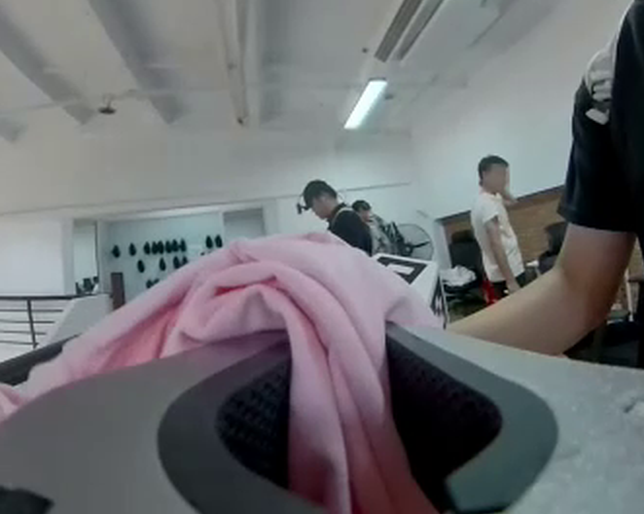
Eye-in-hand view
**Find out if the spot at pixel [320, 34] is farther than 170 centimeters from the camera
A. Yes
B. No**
A

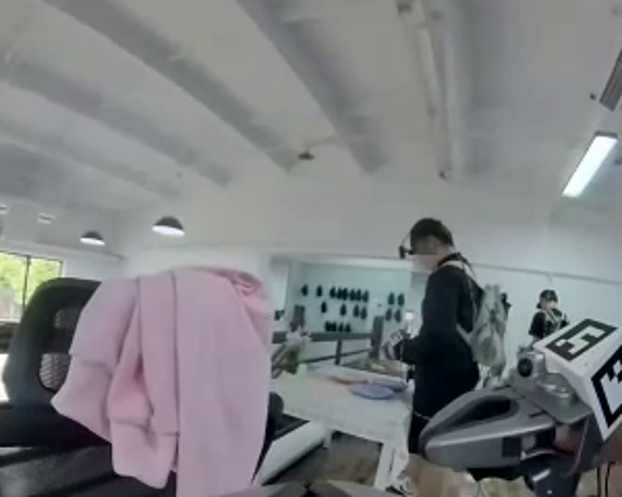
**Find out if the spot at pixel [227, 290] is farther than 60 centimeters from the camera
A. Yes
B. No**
B

